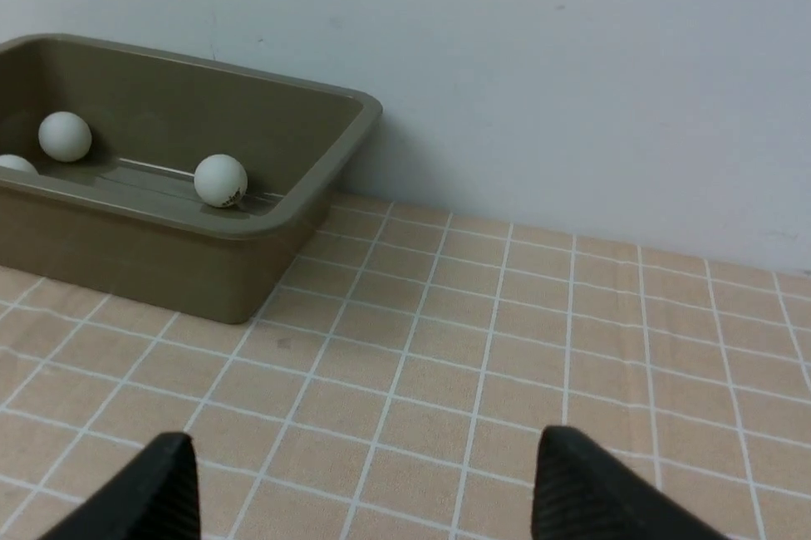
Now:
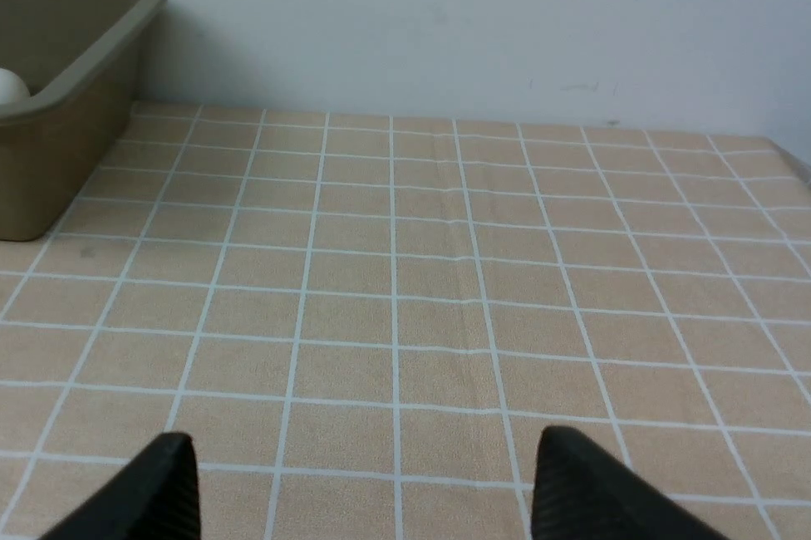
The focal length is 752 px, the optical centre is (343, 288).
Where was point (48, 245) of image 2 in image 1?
[251, 330]
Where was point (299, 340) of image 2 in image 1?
[467, 468]
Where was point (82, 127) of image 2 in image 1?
[294, 228]
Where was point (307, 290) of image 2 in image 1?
[478, 415]
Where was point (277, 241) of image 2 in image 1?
[454, 357]
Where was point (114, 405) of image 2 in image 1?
[296, 505]
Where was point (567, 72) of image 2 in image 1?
[767, 217]
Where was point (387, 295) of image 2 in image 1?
hidden
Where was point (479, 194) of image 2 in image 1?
[659, 335]
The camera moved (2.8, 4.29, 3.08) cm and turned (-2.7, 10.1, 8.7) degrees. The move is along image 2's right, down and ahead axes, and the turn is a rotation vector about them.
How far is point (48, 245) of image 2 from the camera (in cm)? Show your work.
Match in image 1: (251, 330)
Lens distortion: small
Without the rotation = (251, 330) rotated by (2.7, -10.1, -8.7) degrees = (118, 320)
Parallax in y = 320 - 245 = 75 px
Pixels from centre = 320 - 288 = 32 px
Depth = (focal length * move down - pixels from centre * move ahead) / parallax = (752 * 4.29 - 32 * 3.08) / 75 = (3226.08 - 98.56) / 75 = 3127.52 / 75 = 41.7 cm
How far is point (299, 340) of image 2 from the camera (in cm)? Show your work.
Match in image 1: (467, 468)
Lens distortion: small
Without the rotation = (467, 468) rotated by (2.7, -10.1, -8.7) degrees = (356, 418)
Parallax in y = 418 - 340 = 78 px
Pixels from centre = 418 - 288 = 130 px
Depth = (focal length * move down - pixels from centre * move ahead) / parallax = (752 * 4.29 - 130 * 3.08) / 78 = (3226.08 - 400.4) / 78 = 2825.68 / 78 = 36.2 cm
